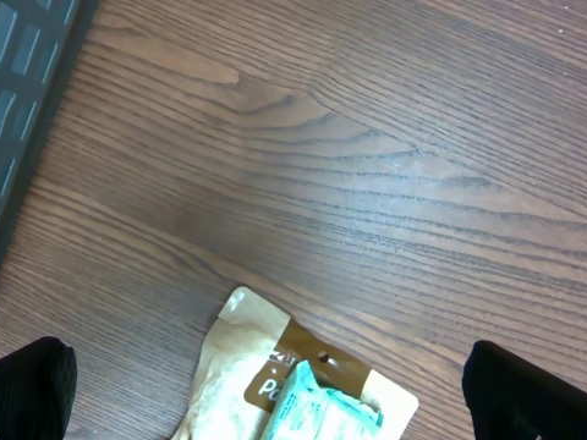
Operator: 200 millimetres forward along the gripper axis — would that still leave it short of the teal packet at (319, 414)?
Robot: no
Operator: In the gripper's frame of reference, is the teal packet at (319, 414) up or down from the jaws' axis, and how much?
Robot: down by 146 millimetres
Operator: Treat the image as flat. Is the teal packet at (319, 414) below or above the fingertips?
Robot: below
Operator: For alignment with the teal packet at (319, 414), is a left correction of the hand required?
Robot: no
